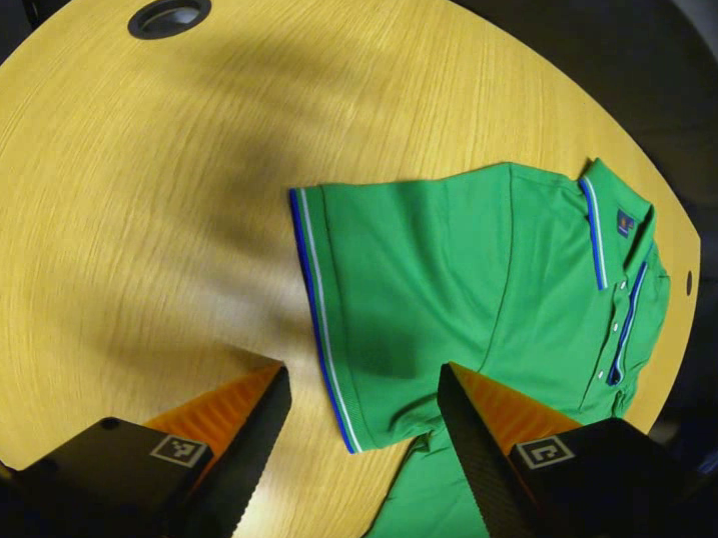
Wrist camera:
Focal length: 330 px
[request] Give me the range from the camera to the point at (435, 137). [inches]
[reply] Depth: 6.4 in.
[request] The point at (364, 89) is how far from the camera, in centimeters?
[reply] The point at (364, 89) sits about 14.9 cm away.
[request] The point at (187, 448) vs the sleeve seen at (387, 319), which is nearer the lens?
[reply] The point at (187, 448), I think.
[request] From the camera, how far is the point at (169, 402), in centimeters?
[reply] Roughly 12.3 cm.
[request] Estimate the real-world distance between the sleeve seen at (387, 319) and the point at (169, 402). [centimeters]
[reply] My estimate is 11.8 cm.
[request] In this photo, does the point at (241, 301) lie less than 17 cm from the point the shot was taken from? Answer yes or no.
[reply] yes
